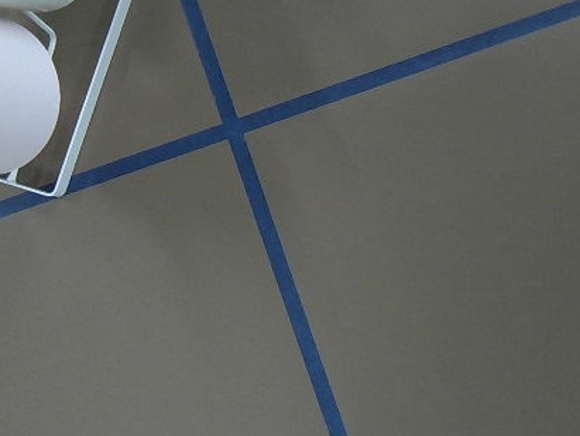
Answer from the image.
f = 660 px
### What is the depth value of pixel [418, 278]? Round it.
Around 39 cm.

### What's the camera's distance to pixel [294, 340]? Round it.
Its depth is about 39 cm.

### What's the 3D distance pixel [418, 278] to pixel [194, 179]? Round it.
Roughly 15 cm in a straight line.

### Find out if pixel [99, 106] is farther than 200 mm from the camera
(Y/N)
Y

